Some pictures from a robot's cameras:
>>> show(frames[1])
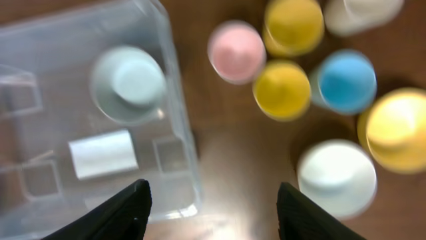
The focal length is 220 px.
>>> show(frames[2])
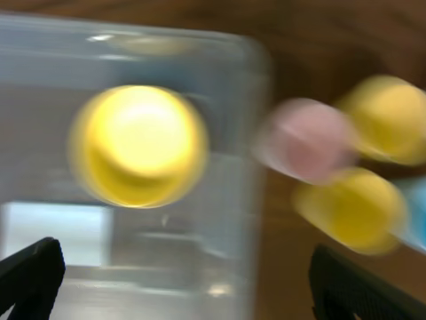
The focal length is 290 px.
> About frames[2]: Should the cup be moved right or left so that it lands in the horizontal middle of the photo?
right
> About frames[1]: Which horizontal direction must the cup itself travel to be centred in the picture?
left
